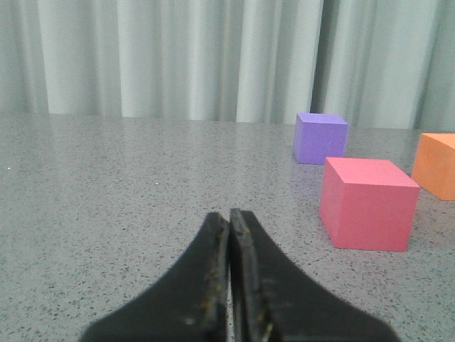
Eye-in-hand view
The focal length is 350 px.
Say right or left: which way should the red-pink cube at (368, 197) move to be centred horizontally in this photo? Answer in JSON.
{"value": "left"}
relative to the orange cube at (434, 170), is the purple cube at (321, 133) left or right in the picture? Answer in JSON.
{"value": "left"}
Is the measured width of the purple cube at (321, 133) above 3 centimetres? Answer in JSON.
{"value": true}
Relative to the red-pink cube at (368, 197), is the orange cube at (434, 170) closer to or farther from the camera? Answer in JSON.
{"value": "farther"}
